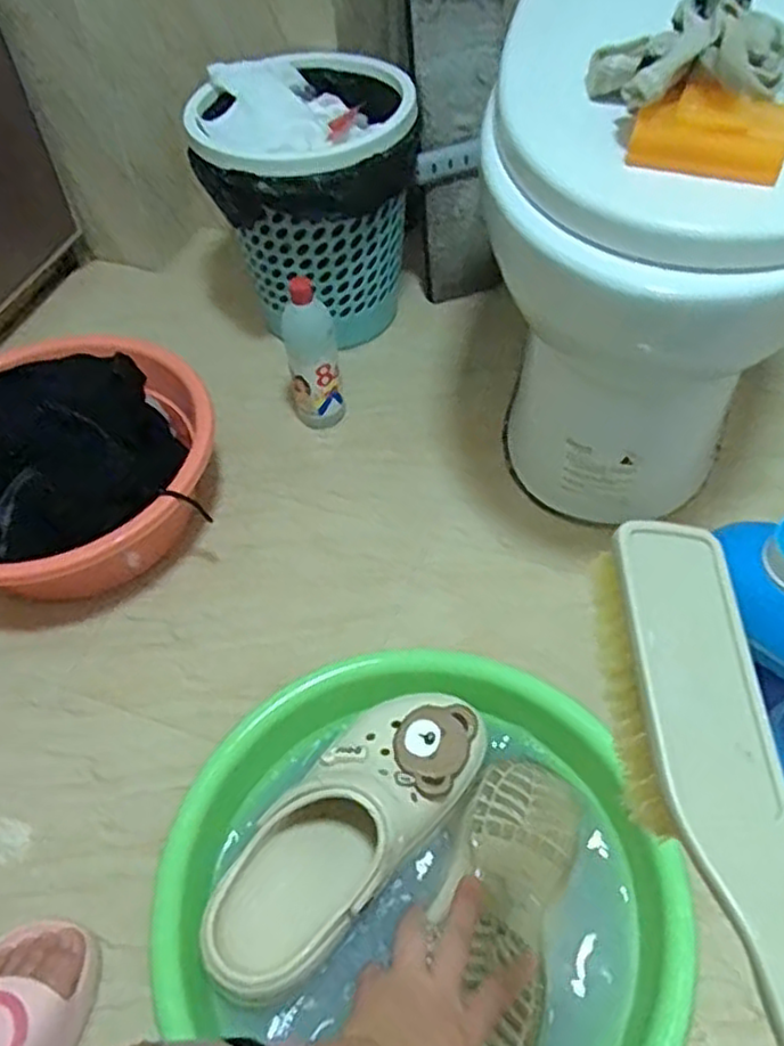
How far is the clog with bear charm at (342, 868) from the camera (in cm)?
57.5
